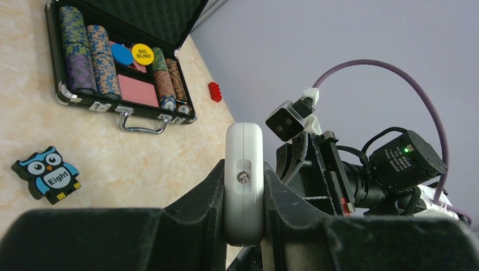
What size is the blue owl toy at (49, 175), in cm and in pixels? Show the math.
Physical span: about 6.8 cm
Edges: (33, 154), (65, 196)
Span in pixels = sqrt((65 - 33)^2 + (196 - 154)^2) = 53 px
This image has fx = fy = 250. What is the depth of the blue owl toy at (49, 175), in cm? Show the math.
Depth = focal length * physical span / span in pixels = 250 * 6.8 / 53 = 32.1 cm
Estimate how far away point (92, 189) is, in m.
0.371
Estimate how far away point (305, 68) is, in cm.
79.0
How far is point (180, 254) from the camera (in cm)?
5.1
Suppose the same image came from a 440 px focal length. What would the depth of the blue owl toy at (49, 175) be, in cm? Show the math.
Depth = focal length * physical span / span in pixels = 440 * 6.8 / 53 = 56.5 cm
